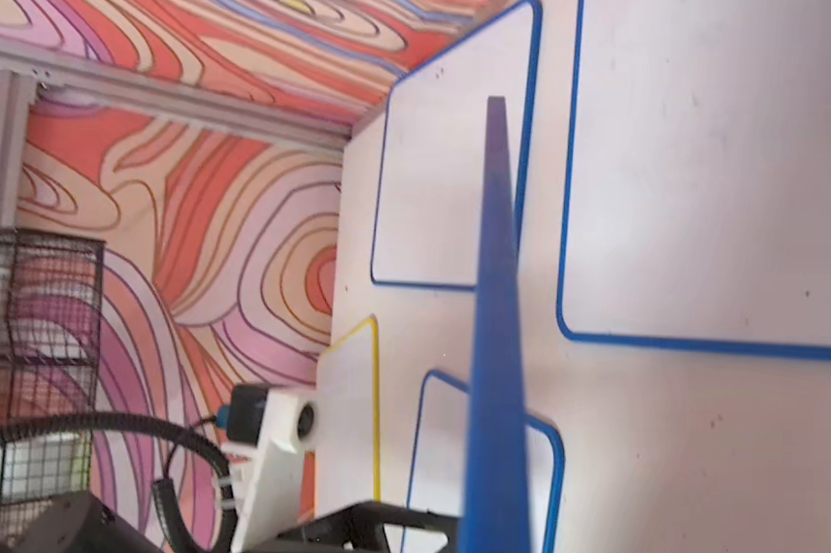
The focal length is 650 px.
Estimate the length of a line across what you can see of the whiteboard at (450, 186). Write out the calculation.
True size: about 21.5 cm
Endpoints: (441, 287), (466, 36)
Apparent size = sqrt((466 - 441)^2 + (287 - 36)^2) = 252 px
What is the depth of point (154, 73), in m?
0.79
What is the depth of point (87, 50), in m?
0.75
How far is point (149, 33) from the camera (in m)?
0.70
